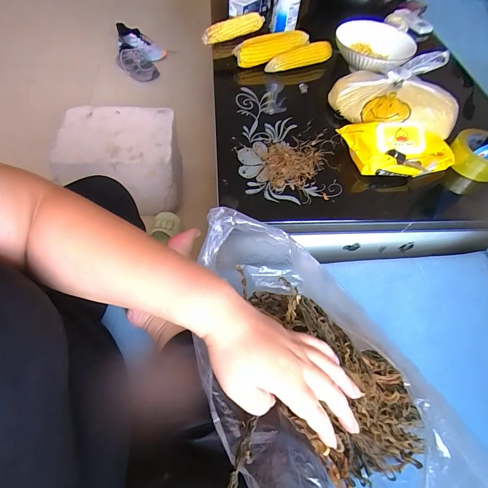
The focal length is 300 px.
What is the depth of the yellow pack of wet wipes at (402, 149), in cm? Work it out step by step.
Edge pixels: (349, 149), (451, 149)
Real size ~ 19.7 cm
Size in pixels = 451 - 349 = 102 px
Depth = focal length * real size / size in pixels = 300 * 19.7 / 102 = 57.9 cm
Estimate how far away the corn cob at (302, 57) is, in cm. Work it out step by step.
Edge pixels: (264, 66), (332, 50)
Real size ~ 17.3 cm
Size in pixels = sqrt((332 - 264)**2 + (66 - 50)**2) = 70 px
Depth = focal length * real size / size in pixels = 300 * 17.3 / 70 = 74.1 cm
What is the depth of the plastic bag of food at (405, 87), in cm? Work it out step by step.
Edge pixels: (327, 101), (457, 102)
Real size ~ 27.0 cm
Size in pixels = sqrt((457 - 327)**2 + (102 - 101)**2) = 130 px
Depth = focal length * real size / size in pixels = 300 * 27.0 / 130 = 62.3 cm
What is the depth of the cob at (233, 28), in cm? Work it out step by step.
Edge pixels: (201, 38), (265, 19)
Real size ~ 17.7 cm
Size in pixels = sqrt((265 - 201)**2 + (38 - 19)**2) = 67 px
Depth = focal length * real size / size in pixels = 300 * 17.7 / 67 = 79.3 cm
